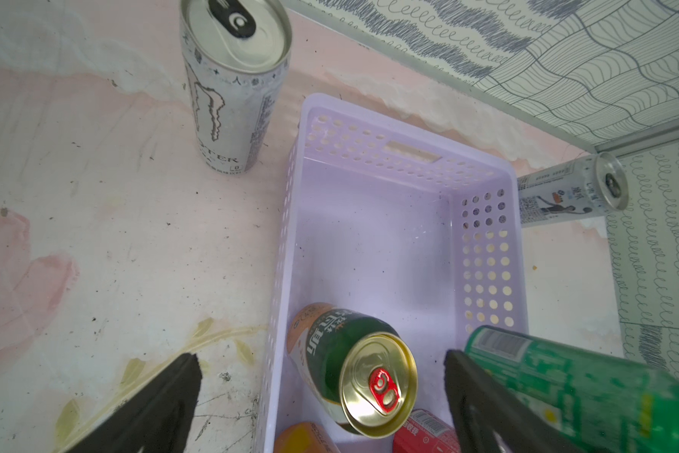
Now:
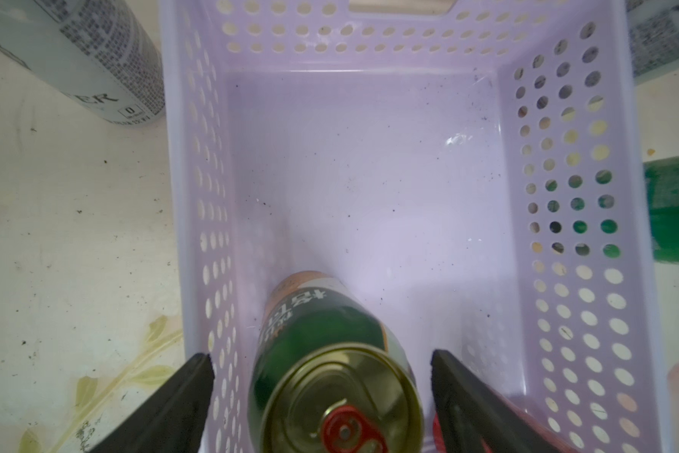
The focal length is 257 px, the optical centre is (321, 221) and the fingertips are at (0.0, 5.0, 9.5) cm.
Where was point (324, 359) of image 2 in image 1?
[374, 339]
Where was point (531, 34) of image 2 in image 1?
[473, 183]
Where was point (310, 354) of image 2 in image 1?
[370, 334]
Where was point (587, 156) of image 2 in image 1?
[499, 262]
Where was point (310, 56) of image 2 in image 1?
[349, 161]
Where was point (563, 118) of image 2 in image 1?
[487, 236]
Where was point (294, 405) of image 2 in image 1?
[356, 362]
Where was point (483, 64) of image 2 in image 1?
[445, 190]
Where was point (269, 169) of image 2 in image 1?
[308, 225]
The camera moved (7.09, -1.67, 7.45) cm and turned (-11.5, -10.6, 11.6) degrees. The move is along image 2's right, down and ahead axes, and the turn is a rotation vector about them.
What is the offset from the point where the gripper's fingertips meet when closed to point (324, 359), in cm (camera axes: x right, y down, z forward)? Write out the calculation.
Match in image 1: (374, 339)
Lens distortion: small
Corrected for the turn = (374, 339) rotated by (11.5, 10.6, -11.6) degrees = (439, 269)
Parallax in x = 439 − 324 = 115 px
Pixels from centre = 439 − 321 = 118 px
Depth = (focal length × move right − pixels from centre × move ahead) / parallax = (257 × 7.09 − 118 × 7.45) / 115 = (1822.13 − 879.1) / 115 = 943.03 / 115 = 8.2 cm
Right of the camera ≈ 0.1 cm
Down from the camera ≈ 4.1 cm
Offset = (right, down, depth) − fingertips = (0.1, 4.1, 8.2) − (0.0, 5.0, 9.5) = (0.1, -0.9, -1.3) cm
Is that point where the fingertips would close? maybe
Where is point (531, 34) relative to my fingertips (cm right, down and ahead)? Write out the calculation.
Match in image 1: (473, 183)
Lens distortion: small, but non-square pixels can throw off triangulation
Estimated depth ≈ 18.8 cm
Right of the camera ≈ 15.5 cm
Down from the camera ≈ -12.9 cm
Offset = (right, down, depth) − fingertips = (15.5, -12.9, 18.8) − (0.0, 5.0, 9.5) = (15.5, -17.9, 9.3) cm
Is that point where the fingertips would close? no
